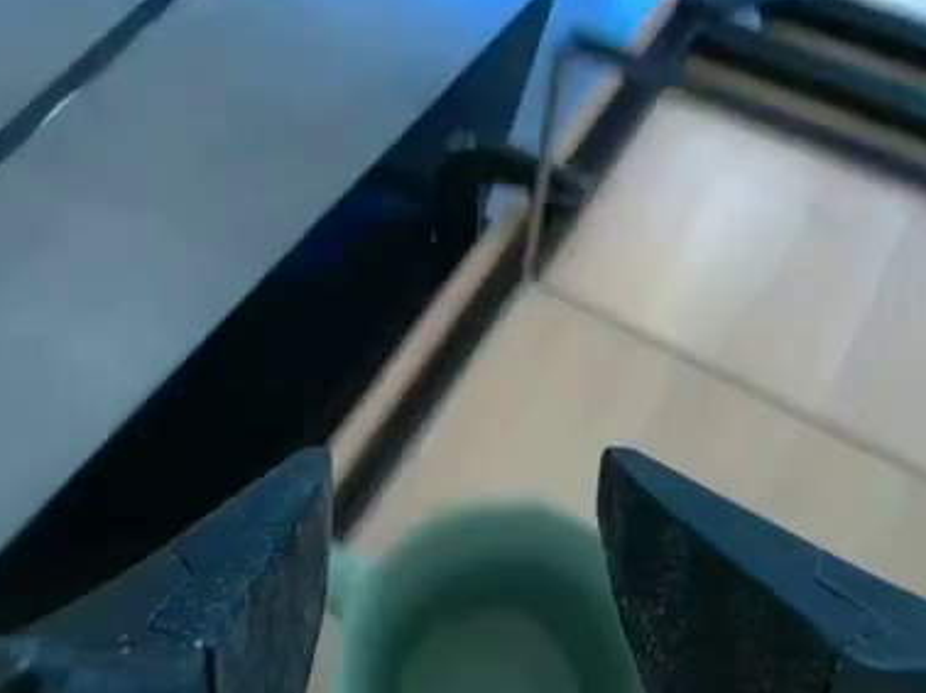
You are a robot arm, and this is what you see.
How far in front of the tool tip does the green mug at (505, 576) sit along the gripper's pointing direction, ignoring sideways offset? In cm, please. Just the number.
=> 9.1
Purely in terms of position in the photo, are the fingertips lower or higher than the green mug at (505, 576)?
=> higher
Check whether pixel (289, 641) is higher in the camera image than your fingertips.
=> no
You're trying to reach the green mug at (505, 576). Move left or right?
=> right
